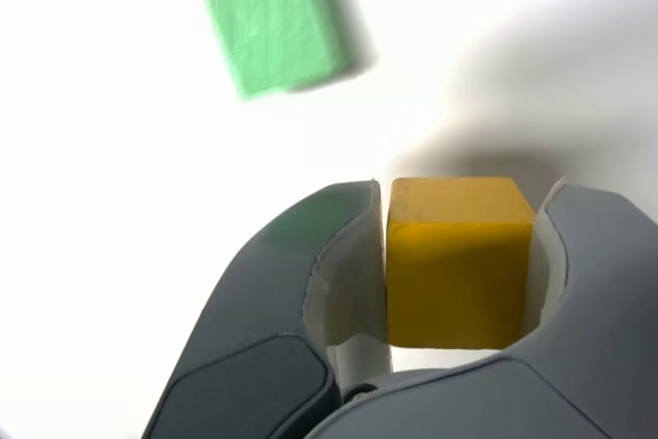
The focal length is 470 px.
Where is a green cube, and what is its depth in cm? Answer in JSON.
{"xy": [275, 18], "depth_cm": 16.3}
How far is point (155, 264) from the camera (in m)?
0.258
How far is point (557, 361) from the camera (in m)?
0.062
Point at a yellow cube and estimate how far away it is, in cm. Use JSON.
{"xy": [458, 230], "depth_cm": 10.9}
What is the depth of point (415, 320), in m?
0.119
